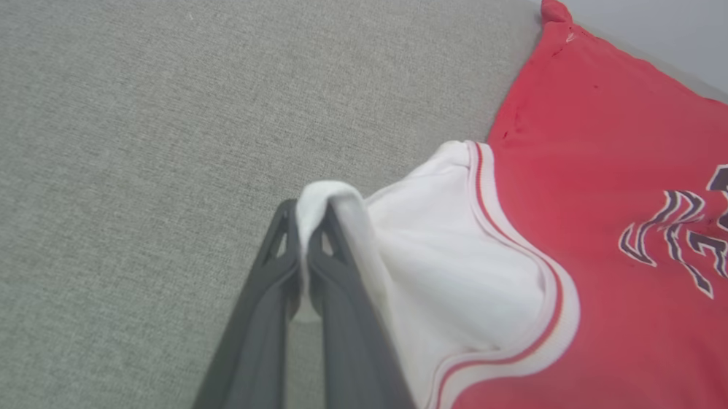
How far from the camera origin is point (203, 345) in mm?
135

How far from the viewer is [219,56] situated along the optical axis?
7.86 inches

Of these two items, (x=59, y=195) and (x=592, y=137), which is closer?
(x=59, y=195)

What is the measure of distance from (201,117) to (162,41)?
0.065m

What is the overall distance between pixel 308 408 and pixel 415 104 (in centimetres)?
17.6

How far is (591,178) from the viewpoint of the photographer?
0.835 feet

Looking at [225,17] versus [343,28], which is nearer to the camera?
[225,17]

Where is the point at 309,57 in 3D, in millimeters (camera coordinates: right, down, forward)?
(-35, -94, 221)

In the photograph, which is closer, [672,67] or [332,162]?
[332,162]

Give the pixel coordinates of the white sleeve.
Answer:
(455,259)

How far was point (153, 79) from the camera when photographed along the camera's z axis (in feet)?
0.587

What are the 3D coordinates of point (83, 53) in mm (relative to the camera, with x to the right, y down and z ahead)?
(-155, -84, 174)

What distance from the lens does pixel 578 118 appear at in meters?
0.286

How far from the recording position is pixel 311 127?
19.3 centimetres

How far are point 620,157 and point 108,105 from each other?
1.082 feet

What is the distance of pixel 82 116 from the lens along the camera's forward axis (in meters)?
0.157

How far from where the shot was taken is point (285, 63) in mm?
212

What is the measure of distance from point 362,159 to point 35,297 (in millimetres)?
156
